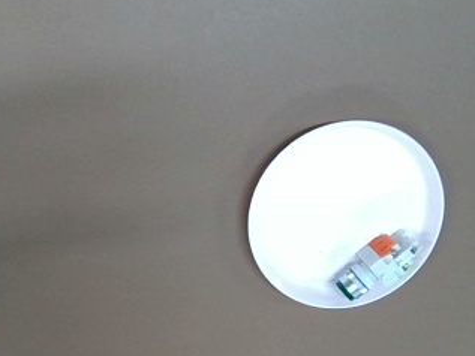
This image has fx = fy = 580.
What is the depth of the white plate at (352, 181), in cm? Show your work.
Physical size ≈ 18.5 cm
Edges: (302, 301), (390, 126)
Size in pixels = √((390 - 302)² + (301 - 126)²) = 196 px
Distance from the camera = focal length × physical size / size in pixels = 580 × 18.5 / 196 = 54.7 cm
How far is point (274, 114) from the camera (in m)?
0.529
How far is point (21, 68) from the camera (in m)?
0.507
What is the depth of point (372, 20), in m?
0.503
